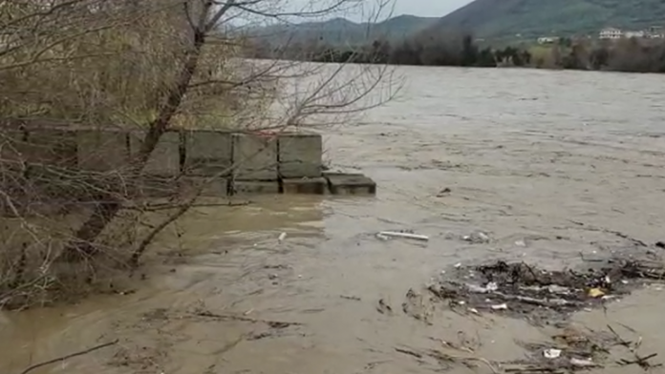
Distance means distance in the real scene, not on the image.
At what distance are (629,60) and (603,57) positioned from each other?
268 centimetres

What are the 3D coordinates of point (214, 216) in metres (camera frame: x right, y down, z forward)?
(-1.64, 0.41, 11.74)

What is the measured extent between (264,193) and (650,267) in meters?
5.89

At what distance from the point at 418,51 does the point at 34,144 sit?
51552 millimetres

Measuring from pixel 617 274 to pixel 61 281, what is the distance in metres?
5.75

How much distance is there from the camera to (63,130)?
7.16m

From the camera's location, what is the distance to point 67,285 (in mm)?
7805

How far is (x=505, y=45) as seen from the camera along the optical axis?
74.0m

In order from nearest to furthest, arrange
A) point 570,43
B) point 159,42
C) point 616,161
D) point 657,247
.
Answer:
point 159,42 < point 657,247 < point 616,161 < point 570,43

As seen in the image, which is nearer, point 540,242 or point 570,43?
point 540,242

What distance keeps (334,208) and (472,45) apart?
2325 inches

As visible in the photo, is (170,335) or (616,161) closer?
(170,335)

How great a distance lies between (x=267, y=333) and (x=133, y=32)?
2725mm

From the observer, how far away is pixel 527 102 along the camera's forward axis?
39188 mm

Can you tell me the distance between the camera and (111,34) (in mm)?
6590

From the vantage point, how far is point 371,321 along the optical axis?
7578mm

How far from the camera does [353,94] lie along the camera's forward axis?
8.16 meters

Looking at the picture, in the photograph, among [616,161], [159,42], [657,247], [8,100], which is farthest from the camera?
[616,161]

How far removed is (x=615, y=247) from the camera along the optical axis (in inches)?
418

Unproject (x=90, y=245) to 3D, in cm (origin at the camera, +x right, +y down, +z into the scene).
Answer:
(-203, 49, 709)

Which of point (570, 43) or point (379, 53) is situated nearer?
point (379, 53)

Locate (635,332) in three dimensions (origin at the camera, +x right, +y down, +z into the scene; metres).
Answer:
(2.67, 1.28, 7.45)

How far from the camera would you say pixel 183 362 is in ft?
21.2
